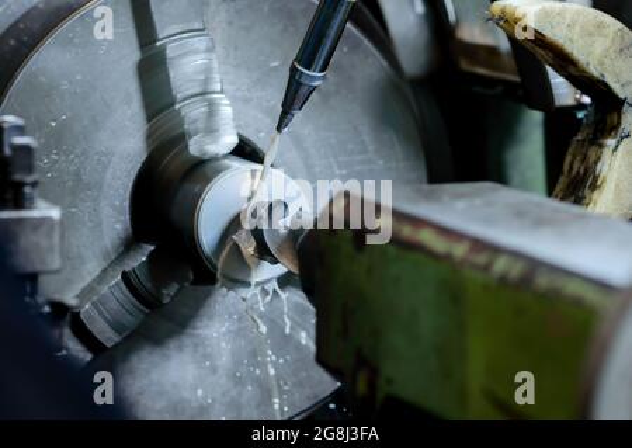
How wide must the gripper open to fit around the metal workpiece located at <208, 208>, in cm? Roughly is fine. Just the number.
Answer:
9
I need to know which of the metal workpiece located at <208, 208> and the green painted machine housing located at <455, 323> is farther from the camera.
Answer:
metal workpiece
